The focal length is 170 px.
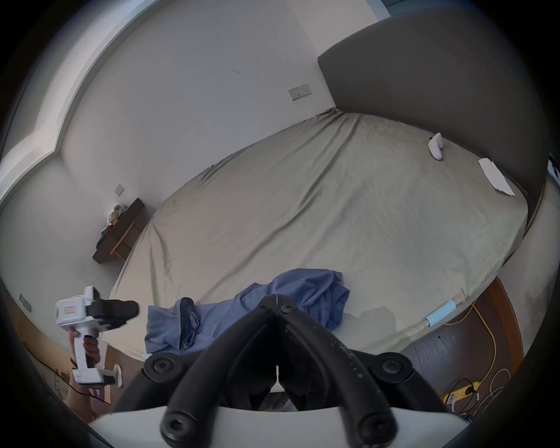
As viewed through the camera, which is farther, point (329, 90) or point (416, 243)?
point (329, 90)

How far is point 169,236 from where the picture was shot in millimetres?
725

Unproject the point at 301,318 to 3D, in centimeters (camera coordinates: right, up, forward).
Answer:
(1.1, -4.8, 7.5)

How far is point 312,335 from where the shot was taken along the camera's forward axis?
6.1cm

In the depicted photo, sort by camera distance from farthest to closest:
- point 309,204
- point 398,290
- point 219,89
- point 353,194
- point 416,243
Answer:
point 219,89
point 309,204
point 353,194
point 416,243
point 398,290

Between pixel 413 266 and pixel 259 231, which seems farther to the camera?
pixel 259 231

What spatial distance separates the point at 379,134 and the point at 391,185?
37.4cm

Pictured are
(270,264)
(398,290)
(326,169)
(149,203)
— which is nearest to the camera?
(398,290)

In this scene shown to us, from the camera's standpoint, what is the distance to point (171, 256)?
0.567m

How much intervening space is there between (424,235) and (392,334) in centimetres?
18.4

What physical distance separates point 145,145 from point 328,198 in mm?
1749

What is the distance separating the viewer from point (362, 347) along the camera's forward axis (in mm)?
167

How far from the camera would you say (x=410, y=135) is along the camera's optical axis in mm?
451

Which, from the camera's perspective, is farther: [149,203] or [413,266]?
[149,203]

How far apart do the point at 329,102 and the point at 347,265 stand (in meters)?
1.452

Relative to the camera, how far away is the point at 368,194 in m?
0.357

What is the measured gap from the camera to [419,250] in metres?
0.216

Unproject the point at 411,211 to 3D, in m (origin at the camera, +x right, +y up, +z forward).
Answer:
(0.271, 0.027, 0.270)

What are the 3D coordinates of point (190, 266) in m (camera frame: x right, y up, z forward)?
(-0.283, -0.133, 0.462)

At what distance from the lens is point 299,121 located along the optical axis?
48.83 inches

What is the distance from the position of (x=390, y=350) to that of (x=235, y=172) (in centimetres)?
98.6

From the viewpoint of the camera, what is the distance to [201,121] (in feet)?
3.726

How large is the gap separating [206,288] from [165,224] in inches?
31.08
